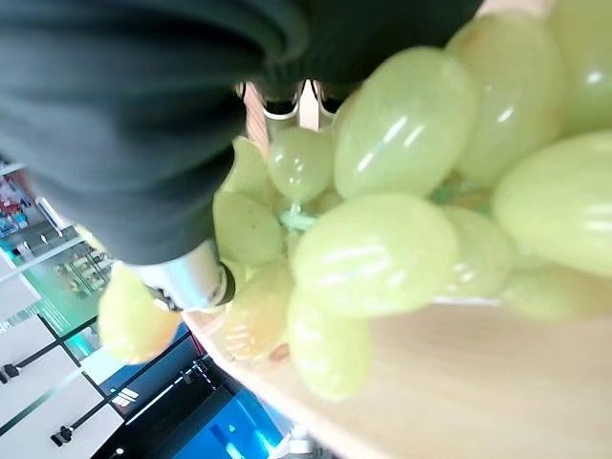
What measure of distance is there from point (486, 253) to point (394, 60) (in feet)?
0.15

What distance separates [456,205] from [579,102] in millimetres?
30

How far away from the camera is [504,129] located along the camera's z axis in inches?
2.49

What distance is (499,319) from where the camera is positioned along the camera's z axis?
0.400 feet

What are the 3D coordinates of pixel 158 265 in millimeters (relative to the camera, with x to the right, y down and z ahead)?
(-33, 5, 74)

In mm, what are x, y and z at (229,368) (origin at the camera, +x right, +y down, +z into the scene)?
(-28, 55, 135)

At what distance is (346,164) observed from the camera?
71mm

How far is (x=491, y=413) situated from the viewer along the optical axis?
9.6 cm

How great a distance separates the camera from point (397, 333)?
0.14 m

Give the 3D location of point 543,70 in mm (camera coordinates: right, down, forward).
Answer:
(50, -35, 60)

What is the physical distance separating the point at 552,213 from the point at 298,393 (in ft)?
0.34

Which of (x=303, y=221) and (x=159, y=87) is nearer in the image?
(x=159, y=87)

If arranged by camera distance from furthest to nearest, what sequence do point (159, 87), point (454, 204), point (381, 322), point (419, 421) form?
point (381, 322), point (419, 421), point (454, 204), point (159, 87)

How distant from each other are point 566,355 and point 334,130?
109 millimetres

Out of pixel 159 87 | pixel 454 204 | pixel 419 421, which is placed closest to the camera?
pixel 159 87

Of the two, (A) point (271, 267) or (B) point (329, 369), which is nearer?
(B) point (329, 369)

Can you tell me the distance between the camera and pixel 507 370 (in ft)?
0.35

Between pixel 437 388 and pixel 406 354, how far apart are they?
0.060ft

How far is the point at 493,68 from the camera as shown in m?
0.06

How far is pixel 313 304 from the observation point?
7.7cm

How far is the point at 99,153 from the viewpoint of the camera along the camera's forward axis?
0.05m

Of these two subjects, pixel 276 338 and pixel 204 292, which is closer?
pixel 204 292

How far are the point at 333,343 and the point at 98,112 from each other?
0.07m
